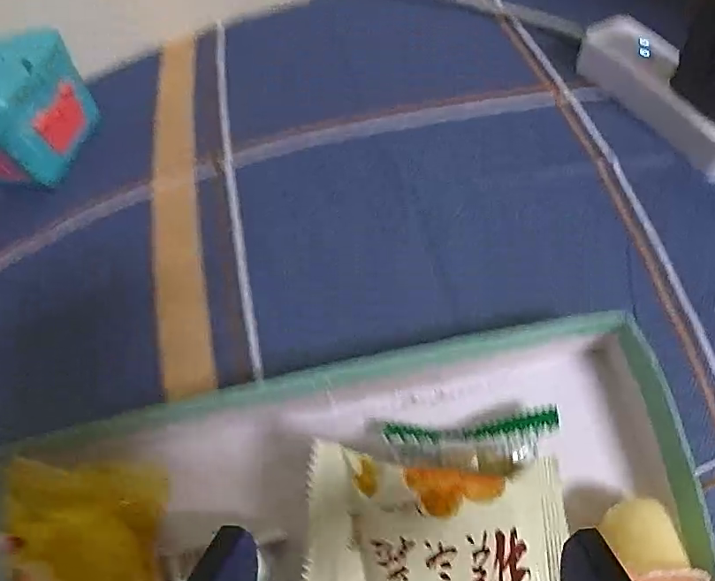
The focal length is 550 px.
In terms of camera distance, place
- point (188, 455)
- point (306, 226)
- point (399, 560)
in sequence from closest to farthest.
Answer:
1. point (399, 560)
2. point (188, 455)
3. point (306, 226)

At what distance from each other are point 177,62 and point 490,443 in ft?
1.112

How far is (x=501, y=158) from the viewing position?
0.281 m

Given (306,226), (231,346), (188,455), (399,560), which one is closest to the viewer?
(399,560)

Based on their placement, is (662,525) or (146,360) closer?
(662,525)

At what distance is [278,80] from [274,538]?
0.884 feet

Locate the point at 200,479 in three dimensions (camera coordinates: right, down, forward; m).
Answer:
(-0.068, 0.078, 0.215)

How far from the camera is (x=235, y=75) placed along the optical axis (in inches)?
13.43

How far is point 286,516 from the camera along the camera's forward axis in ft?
0.670

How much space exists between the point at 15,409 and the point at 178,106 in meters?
0.211

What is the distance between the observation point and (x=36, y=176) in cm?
30.9

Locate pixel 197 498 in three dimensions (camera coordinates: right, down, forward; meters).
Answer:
(-0.069, 0.085, 0.211)

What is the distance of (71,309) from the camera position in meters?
0.268

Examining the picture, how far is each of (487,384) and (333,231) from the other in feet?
0.347

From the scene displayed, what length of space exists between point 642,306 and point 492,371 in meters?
0.084

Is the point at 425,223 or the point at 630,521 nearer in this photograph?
the point at 630,521

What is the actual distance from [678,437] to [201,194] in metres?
0.259

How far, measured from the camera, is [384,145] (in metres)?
0.292

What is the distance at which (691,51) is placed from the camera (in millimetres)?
234

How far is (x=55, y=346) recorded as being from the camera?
0.848 ft

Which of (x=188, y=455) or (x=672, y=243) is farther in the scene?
(x=672, y=243)

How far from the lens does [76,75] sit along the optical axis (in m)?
0.311

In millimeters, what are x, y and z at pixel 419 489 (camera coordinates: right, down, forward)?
(19, 63, 163)
